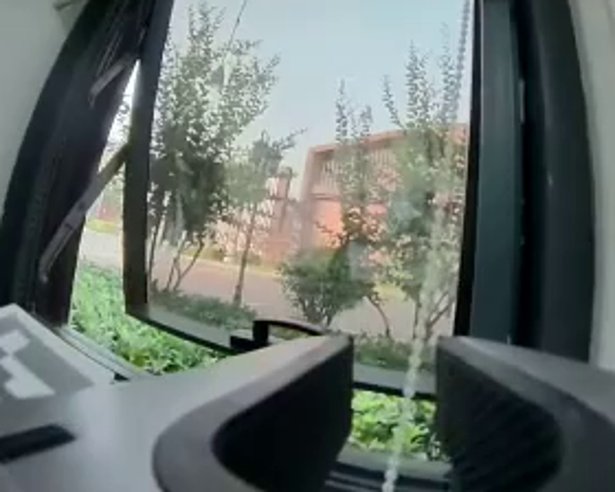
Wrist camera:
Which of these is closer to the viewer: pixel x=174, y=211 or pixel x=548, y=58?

Pixel x=548, y=58.

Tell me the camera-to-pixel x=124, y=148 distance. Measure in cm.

65.7 cm.

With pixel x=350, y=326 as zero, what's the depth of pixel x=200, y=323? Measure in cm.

13.5 cm.

